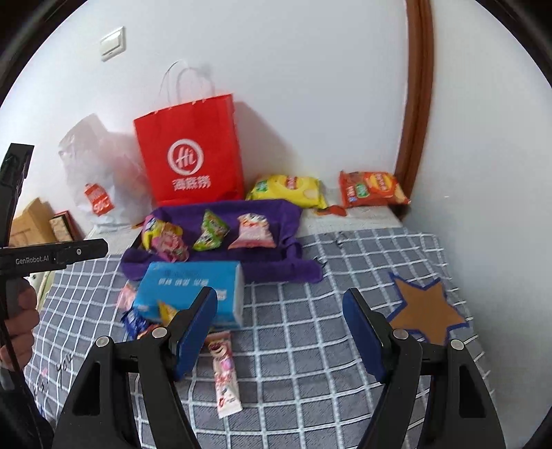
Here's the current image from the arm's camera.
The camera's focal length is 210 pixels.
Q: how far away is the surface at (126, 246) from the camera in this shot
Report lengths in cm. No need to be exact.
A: approx. 42 cm
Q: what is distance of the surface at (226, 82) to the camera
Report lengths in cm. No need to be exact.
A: approx. 39 cm
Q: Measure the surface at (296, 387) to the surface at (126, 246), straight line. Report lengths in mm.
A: approx. 472 mm
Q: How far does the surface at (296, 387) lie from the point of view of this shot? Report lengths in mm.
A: approx. 206 mm
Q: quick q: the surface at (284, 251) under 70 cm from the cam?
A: yes
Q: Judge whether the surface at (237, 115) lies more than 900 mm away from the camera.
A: no
